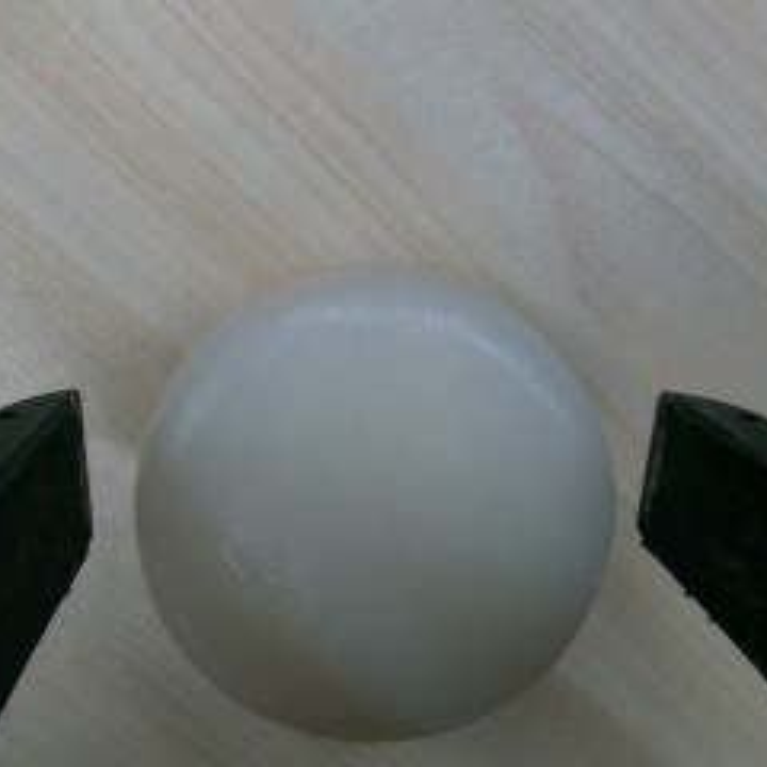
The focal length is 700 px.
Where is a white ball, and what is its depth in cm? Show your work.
Position in the image: (375, 474)
Edge pixels: (139, 503), (612, 503)
Apparent size = 612 - 139 = 473 px
Physical size ~ 5.7 cm
Depth = focal length * physical size / apparent size = 700 * 5.7 / 473 = 8.4 cm
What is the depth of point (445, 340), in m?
0.079
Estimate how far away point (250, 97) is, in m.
0.118
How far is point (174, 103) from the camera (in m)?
0.118
